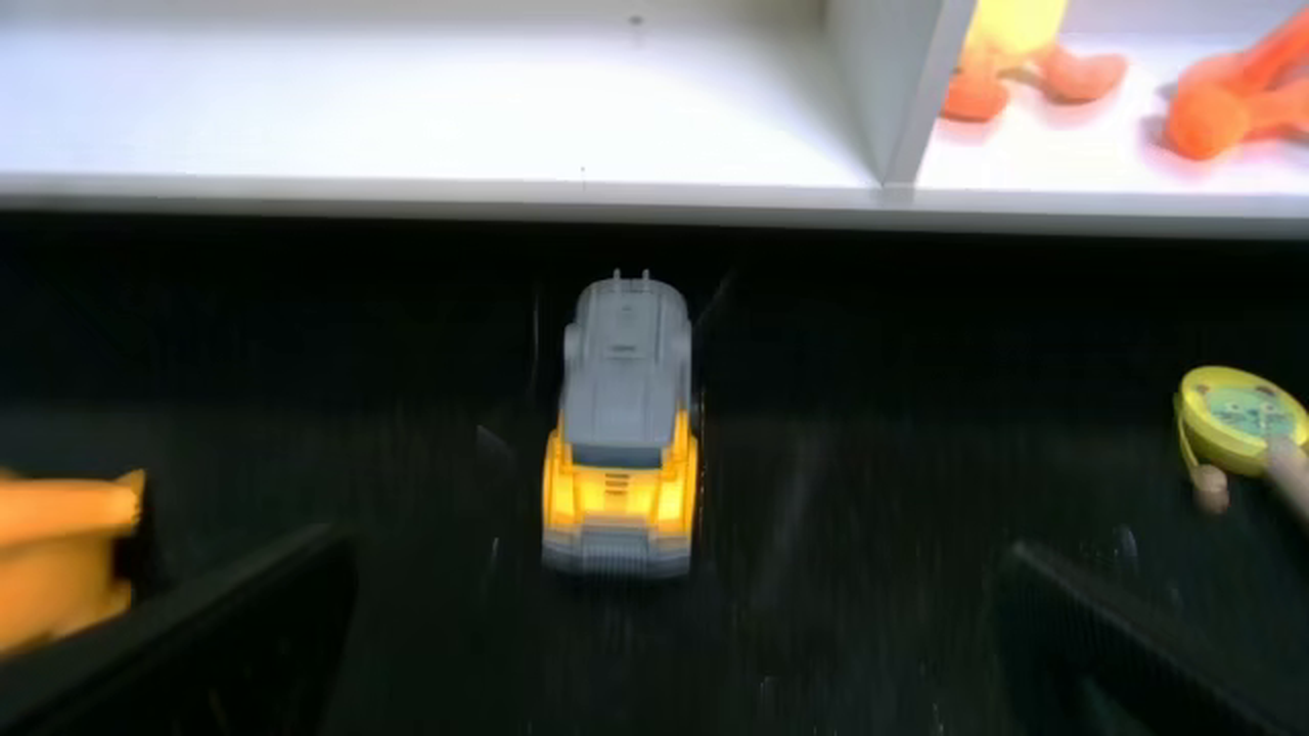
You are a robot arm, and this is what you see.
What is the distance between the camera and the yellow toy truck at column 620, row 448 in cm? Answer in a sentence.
The range from the camera to the yellow toy truck at column 620, row 448 is 23.4 cm.
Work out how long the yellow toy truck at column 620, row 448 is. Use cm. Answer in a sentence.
Tip to tip, the yellow toy truck at column 620, row 448 measures about 11.9 cm.
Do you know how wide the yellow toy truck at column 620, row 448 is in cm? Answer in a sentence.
The real width of the yellow toy truck at column 620, row 448 is roughly 5.0 cm.
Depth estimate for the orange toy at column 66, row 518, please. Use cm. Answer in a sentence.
The distance from the camera to the orange toy at column 66, row 518 is 21.4 cm.
